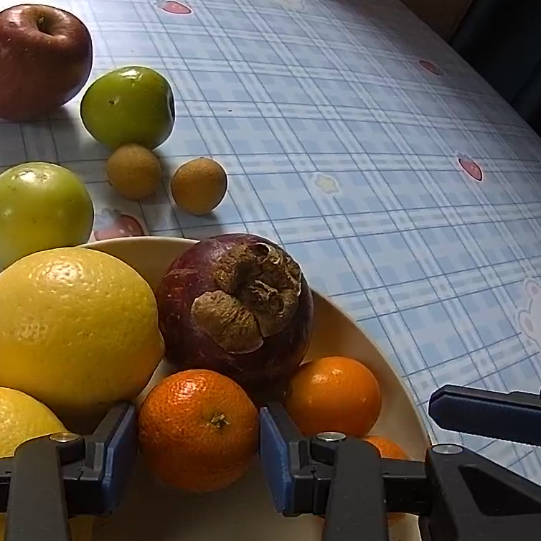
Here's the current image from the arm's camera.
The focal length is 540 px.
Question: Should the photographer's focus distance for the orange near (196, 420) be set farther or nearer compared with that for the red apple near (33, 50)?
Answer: nearer

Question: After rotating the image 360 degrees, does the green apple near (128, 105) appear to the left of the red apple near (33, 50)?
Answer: no

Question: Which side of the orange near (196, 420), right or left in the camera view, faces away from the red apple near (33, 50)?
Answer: right

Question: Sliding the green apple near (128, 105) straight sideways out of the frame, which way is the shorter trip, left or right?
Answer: left

